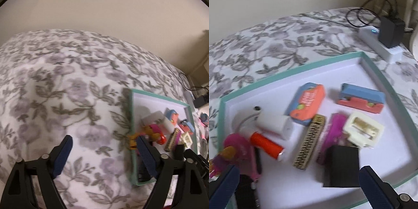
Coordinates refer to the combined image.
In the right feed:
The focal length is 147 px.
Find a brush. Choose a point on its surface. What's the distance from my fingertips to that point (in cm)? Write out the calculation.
Where the fingertips would meet: pixel (298, 163), depth ≈ 12.9 cm
Brush: pixel (309, 144), depth ≈ 19.4 cm
Forward = object depth − fingertip depth = 19.4 − 12.9 = 6.5 cm
Right of the fingertips ≈ 1.4 cm
Down from the fingertips ≈ -0.9 cm
Total distance = √(forward² + right² + down²) = √(6.5² + 1.4² + (-0.9)²) = 6.7 cm
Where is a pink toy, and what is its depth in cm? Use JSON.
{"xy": [240, 148], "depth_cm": 18.0}
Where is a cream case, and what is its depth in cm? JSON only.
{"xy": [364, 131], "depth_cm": 18.7}
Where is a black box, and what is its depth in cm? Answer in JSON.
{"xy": [342, 167], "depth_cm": 15.7}
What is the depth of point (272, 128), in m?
0.192
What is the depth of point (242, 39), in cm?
40.2
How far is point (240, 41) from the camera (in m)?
0.403
